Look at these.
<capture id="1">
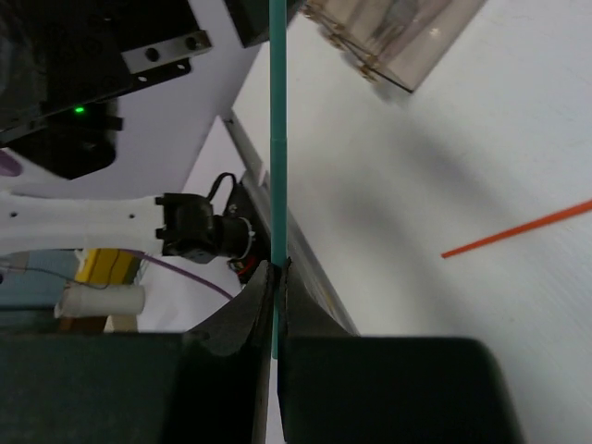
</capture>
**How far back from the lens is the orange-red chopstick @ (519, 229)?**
27.6 cm

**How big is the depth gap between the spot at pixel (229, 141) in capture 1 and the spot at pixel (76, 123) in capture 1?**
42.8 cm

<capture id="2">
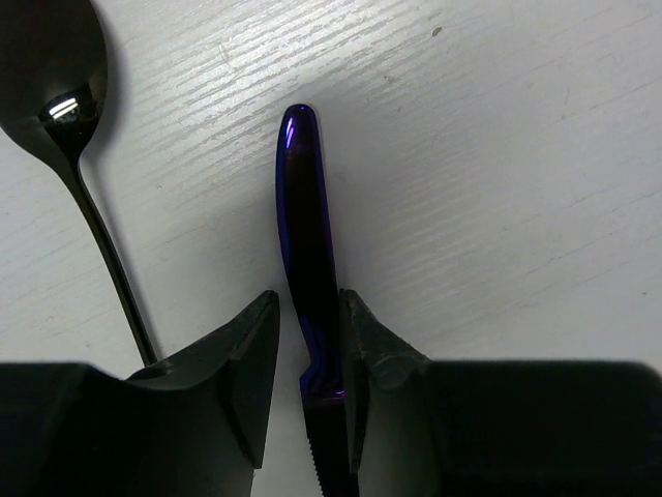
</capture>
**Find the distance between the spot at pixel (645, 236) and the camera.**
14.5 cm

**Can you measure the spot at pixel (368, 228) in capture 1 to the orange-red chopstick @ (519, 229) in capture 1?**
15.2 cm

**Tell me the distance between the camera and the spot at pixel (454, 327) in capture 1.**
30.8 cm

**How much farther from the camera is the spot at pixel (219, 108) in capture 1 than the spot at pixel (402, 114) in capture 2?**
60.2 cm

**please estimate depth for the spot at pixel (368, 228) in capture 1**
39.7 cm

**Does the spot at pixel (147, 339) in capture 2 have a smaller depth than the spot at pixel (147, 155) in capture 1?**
yes

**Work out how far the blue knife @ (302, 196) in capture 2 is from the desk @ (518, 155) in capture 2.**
7.2 cm

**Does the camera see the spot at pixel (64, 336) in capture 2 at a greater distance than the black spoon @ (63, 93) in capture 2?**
yes

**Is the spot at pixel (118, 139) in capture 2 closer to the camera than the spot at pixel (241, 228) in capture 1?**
yes

